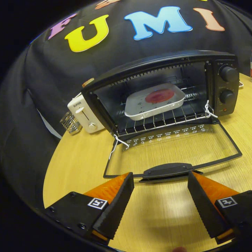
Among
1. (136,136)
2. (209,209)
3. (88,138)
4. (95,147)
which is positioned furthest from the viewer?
(88,138)

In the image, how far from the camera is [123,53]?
0.56m

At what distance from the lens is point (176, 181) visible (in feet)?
0.55

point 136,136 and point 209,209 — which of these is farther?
point 136,136

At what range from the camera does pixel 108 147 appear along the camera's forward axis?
0.33 m

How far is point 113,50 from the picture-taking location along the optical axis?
1.806ft

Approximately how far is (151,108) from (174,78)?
0.25 metres

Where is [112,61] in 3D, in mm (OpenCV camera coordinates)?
(-117, -442, 597)

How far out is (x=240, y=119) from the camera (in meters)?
0.17

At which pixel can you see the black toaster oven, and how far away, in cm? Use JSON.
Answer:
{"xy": [163, 91], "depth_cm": 27.5}

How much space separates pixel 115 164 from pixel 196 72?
328 millimetres

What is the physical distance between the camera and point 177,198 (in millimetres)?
143

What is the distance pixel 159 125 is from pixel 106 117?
128 millimetres

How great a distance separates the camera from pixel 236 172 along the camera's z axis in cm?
11.2

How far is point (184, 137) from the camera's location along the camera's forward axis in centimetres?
22.7

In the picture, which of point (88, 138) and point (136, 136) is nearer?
point (136, 136)

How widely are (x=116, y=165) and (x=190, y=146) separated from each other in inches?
7.05

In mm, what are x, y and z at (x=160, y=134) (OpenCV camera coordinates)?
(83, 25, 269)
